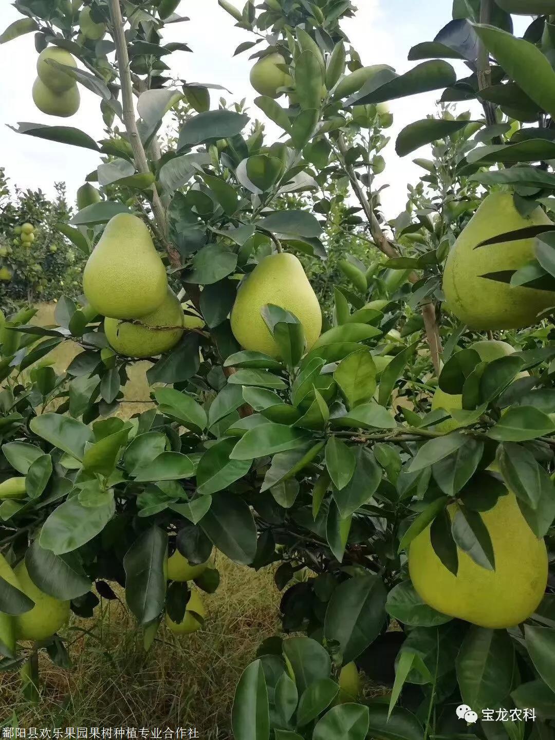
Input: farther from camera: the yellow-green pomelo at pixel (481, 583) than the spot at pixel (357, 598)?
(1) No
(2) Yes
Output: (1)
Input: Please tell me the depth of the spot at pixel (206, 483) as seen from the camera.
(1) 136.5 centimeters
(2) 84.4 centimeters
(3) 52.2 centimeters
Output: (2)
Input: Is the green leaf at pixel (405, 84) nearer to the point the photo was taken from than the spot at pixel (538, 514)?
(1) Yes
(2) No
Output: (2)
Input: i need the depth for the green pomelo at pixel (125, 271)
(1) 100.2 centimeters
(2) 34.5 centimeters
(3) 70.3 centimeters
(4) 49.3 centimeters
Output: (1)
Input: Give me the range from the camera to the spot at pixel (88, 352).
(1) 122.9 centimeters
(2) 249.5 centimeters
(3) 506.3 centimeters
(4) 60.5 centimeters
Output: (1)
